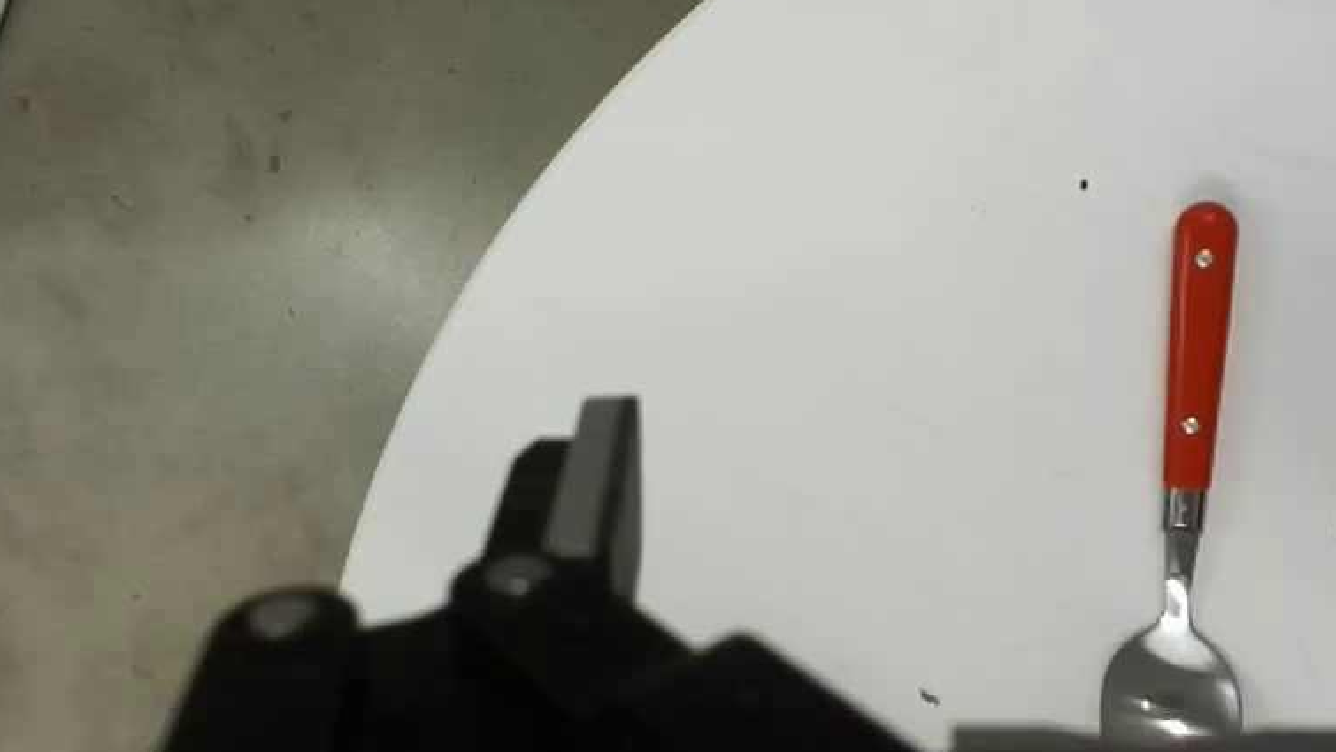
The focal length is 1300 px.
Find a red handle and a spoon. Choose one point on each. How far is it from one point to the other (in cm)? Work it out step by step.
Red handle: at (1205, 223), depth ≈ 39.2 cm
Spoon: at (1165, 692), depth ≈ 41.1 cm
Difference in the image plane ≈ 14.7 cm
Depth difference = 41.1 - 39.2 = 1.9 cm
Total distance = sqrt(difference in the image plane^2 + depth difference^2) = sqrt(14.7^2 + 1.9^2) = 14.8 cm
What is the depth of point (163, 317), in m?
1.474
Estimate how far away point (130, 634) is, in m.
1.524
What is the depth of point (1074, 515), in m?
0.420
